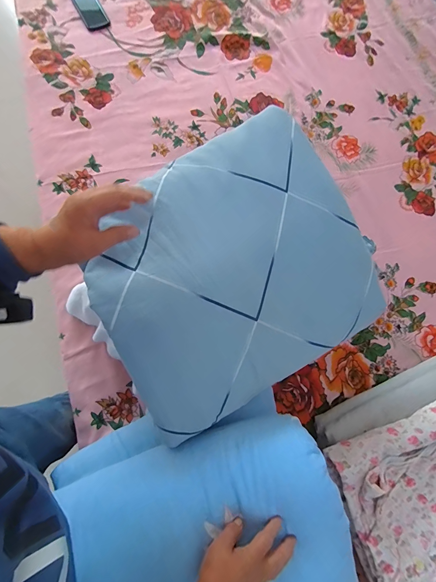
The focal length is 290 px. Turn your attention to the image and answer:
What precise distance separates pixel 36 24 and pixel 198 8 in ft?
1.751

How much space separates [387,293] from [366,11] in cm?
102.0

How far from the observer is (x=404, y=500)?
62.8cm

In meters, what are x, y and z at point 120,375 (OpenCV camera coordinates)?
(-0.238, 0.207, 0.715)

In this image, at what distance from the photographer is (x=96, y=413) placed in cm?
68.4

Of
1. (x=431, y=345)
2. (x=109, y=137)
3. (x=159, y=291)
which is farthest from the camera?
(x=109, y=137)

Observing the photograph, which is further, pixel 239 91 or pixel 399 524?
pixel 239 91

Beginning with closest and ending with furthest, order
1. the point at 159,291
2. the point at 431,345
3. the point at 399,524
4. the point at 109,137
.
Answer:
the point at 159,291 → the point at 399,524 → the point at 431,345 → the point at 109,137

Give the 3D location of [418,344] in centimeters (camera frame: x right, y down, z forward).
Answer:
(53.6, 14.4, 78.5)

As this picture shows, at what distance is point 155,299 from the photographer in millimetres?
440

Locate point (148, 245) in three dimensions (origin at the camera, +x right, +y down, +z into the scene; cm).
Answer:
(-11.1, -7.2, 46.7)

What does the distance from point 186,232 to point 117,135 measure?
60.0 centimetres

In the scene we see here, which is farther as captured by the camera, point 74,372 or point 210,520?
point 74,372

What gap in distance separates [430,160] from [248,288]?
34.37 inches

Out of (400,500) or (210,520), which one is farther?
(400,500)

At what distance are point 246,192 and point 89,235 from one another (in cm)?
25.5

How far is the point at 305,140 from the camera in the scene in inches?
21.43

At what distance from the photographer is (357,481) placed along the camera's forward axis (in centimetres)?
59.5

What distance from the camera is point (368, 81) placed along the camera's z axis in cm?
97.5

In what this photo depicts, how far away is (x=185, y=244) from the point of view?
45.9 cm

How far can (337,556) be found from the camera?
483mm

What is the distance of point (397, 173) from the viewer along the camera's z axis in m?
0.907

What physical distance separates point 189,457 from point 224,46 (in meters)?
1.203
